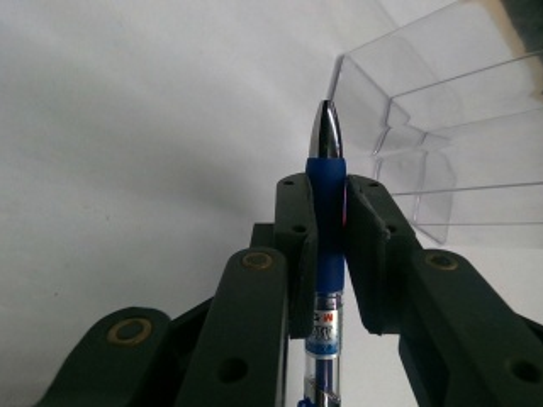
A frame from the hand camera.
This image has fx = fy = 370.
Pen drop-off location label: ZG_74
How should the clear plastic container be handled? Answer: Grip it gently by a wall, since thin clear plastic can crack if squeezed hard.
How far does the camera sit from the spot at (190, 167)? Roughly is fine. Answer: 5 inches
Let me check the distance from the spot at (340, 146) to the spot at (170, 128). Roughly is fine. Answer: 2 inches
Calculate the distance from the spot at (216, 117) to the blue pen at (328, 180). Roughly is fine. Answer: 2 inches
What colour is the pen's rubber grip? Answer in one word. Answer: Blue
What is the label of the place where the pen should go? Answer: The pen should go to the location labelled ZG_74.
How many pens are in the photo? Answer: One pen
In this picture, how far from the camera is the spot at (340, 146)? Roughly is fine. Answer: 4 inches
